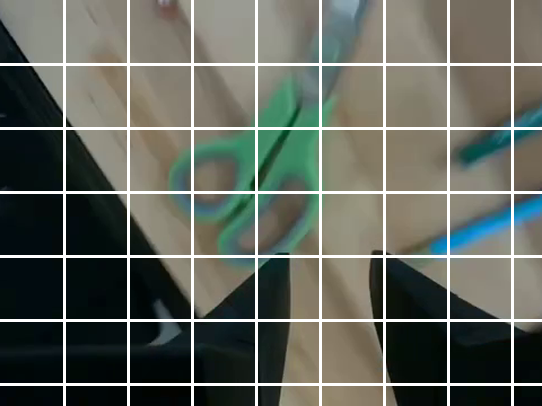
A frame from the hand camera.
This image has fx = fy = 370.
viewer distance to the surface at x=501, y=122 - 6 in
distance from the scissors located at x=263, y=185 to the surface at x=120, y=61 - 4 in
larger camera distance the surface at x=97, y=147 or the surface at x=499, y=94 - The surface at x=97, y=147
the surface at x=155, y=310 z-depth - 10 in
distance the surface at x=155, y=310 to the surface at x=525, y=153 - 9 in
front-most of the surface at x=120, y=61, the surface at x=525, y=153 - The surface at x=525, y=153
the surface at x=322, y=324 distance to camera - 8 in
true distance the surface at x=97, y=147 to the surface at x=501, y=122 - 8 in
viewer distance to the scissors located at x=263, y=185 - 7 in
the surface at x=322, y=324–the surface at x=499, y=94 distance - 6 in
